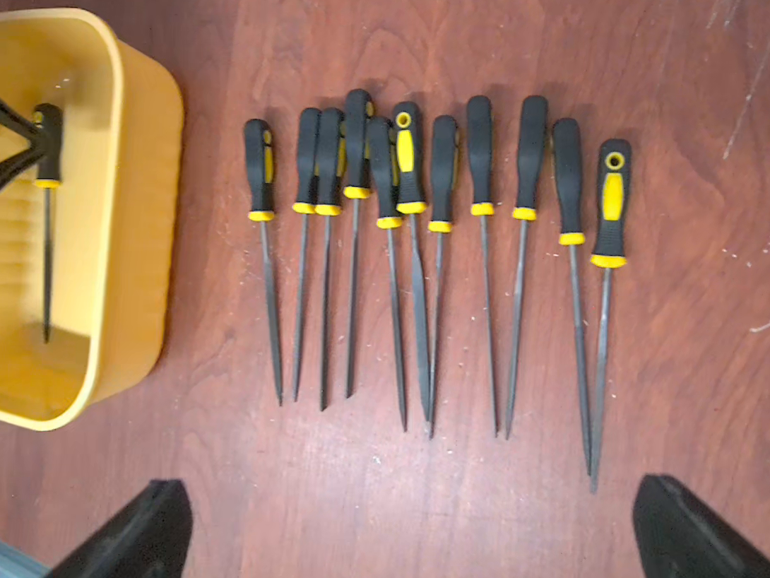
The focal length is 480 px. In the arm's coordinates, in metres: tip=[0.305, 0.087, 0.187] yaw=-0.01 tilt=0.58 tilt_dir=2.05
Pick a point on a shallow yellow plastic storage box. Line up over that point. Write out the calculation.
Shallow yellow plastic storage box: pixel (44, 55)
Where the gripper would land: (513, 350)
Offset right in the image ≈ -0.331 m
Offset up in the image ≈ 0.184 m
Image right, in the arm's axes = (cos(yaw), sin(yaw)) = (cos(-0.01), sin(-0.01)) = (1.000, -0.010)
Image up, in the arm's axes = (-sin(yaw), cos(yaw)) = (0.010, 1.000)
Move = offset right × image right + offset up × image up = -0.331 × (1.000, -0.010) + 0.184 × (0.010, 1.000) = (-0.329, 0.187) m
Target = tip + move = (0.305, 0.087) + (-0.329, 0.187) = (-0.024, 0.274) m
Length of the move = √((-0.329)² + 0.187²) = 0.378 m
Already lined up (within 0.02 m)? 0.378 ≥ 0.02, so no
